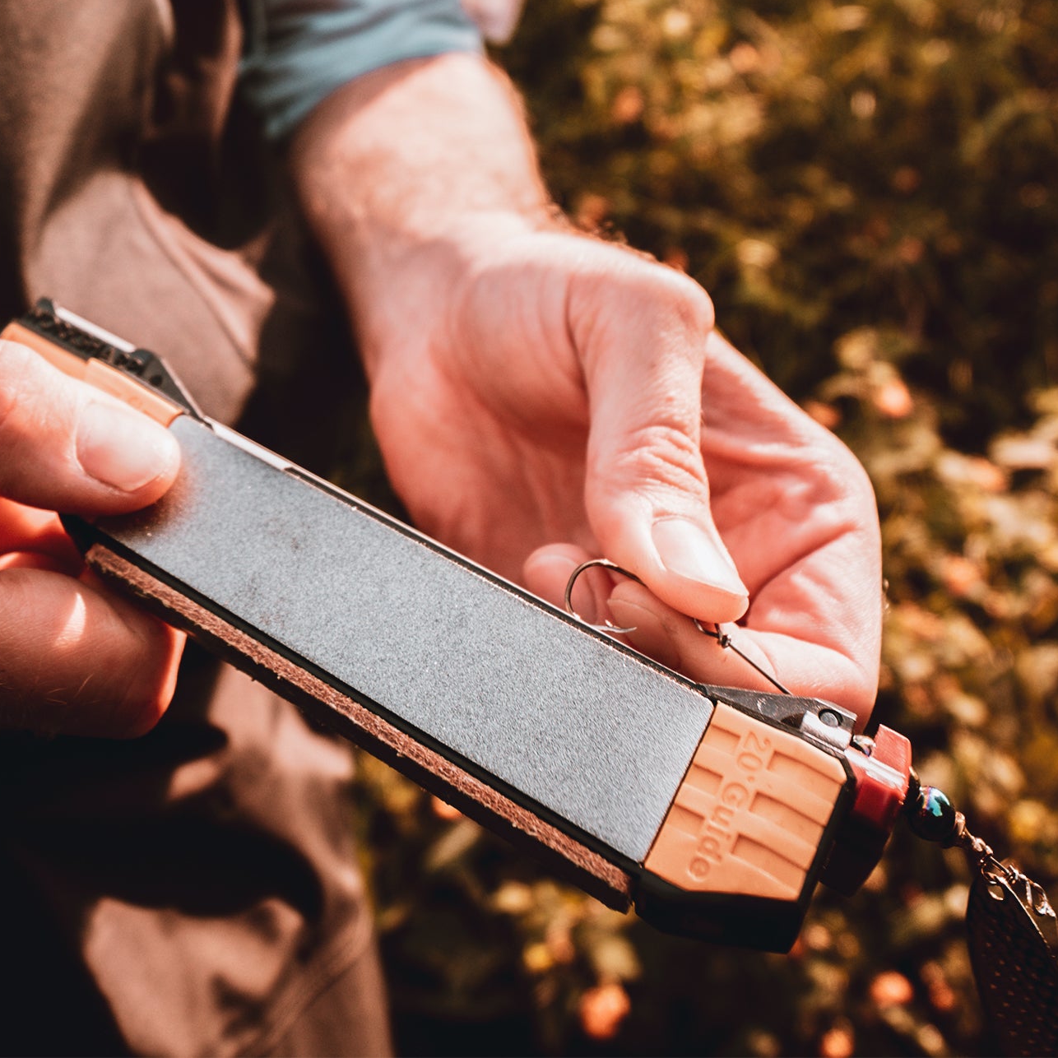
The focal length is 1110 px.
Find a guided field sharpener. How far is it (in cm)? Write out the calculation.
Location: (491, 683)
Endpoints: (10, 337), (856, 887)
Span in pixels = sqrt((856 - 10)**2 + (887 - 337)**2) = 1009 px
Physical span ~ 16.3 cm
Distance = focal length * physical span / span in pixels = 1110 * 16.3 / 1009 = 17.9 cm
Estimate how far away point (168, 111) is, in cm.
26.3
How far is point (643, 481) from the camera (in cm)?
20.2
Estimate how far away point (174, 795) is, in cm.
23.6
